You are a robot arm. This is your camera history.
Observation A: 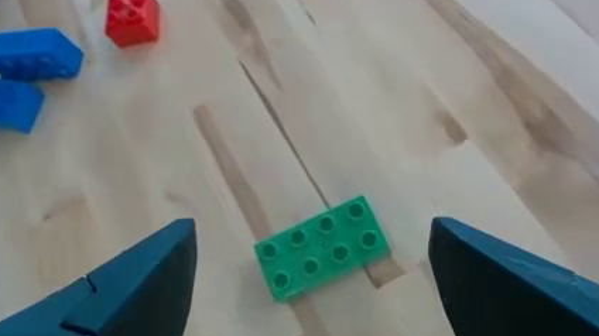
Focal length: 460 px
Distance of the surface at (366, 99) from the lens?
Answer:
About 0.276 meters.
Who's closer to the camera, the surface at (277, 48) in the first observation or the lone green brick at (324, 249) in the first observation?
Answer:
It looks like the lone green brick at (324, 249) in the first observation is nearer.
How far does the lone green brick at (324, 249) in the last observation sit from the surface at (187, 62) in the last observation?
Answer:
The distance is about 0.165 meters.
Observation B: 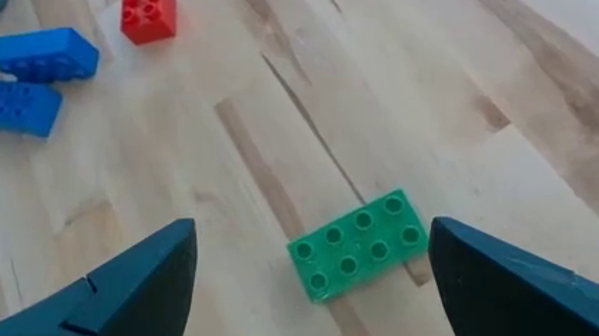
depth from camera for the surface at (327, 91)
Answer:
It's 0.272 meters away.
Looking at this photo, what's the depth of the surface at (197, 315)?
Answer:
Close to 0.250 meters.
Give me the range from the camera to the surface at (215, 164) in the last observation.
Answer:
0.275 meters or so.
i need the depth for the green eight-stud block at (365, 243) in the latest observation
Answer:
Estimated at 0.220 meters.
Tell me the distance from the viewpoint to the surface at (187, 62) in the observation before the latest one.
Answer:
I'd estimate 0.312 meters.
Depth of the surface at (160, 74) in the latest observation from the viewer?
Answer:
Its depth is about 0.306 meters.
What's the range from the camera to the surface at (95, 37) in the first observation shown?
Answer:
Roughly 0.337 meters from the viewpoint.
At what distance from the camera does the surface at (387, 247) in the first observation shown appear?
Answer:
Estimated at 0.226 meters.
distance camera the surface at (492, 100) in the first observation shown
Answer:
About 0.260 meters from the camera.
